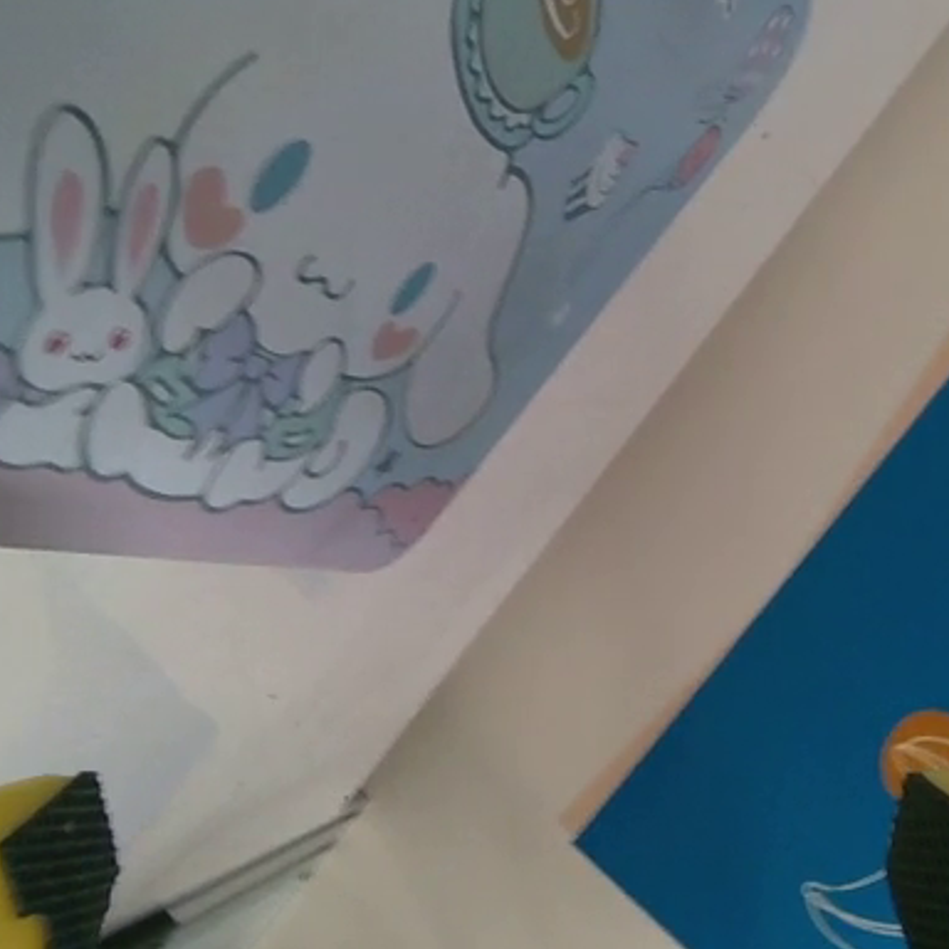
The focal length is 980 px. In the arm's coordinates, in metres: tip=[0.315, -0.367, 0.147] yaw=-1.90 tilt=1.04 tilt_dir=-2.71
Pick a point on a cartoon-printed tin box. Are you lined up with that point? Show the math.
Cartoon-printed tin box: pixel (181, 164)
Spot straight below the gripper: (139, 502)
Offset right in the picture ≈ 0.020 m
Offset up in the picture ≈ 0.037 m
Picture right, in the arm's axes = (cos(yaw), sin(yaw)) = (cos(-1.90), sin(-1.90)) = (-0.323, -0.946)
Picture up, in the arm's axes = (-sin(yaw), cos(yaw)) = (0.946, -0.323)
Move = offset right * picture right + offset up * picture up = 0.020 * (-0.323, -0.946) + 0.037 * (0.946, -0.323) = (0.029, -0.031) m
Target = tip + move = (0.315, -0.367) + (0.029, -0.031) = (0.344, -0.398) m
Length of the move = sqrt(0.029^2 + (-0.031)^2) = 0.042 m
Lined up (within 0.02 m)? 0.042 >= 0.02, so no
